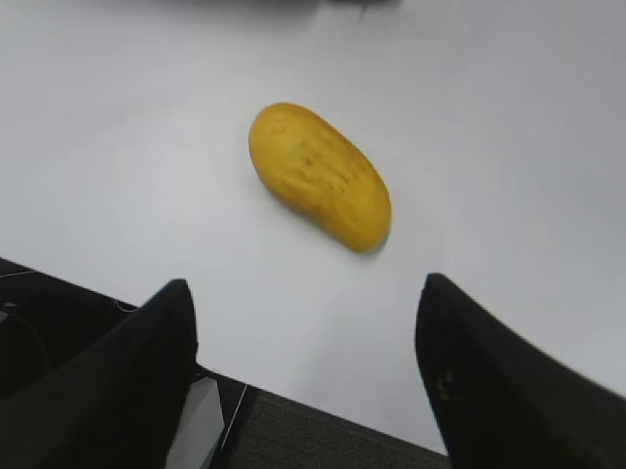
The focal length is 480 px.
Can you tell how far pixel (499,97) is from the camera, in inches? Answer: 14.2 in.
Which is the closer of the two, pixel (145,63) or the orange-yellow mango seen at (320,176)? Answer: The orange-yellow mango seen at (320,176).
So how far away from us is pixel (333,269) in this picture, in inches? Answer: 13.4 in.
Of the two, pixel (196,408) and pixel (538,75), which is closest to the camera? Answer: Pixel (538,75).
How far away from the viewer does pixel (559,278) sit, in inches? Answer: 13.8 in.
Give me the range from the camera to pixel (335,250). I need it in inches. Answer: 13.5 in.
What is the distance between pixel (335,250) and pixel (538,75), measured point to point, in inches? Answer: 8.0 in.
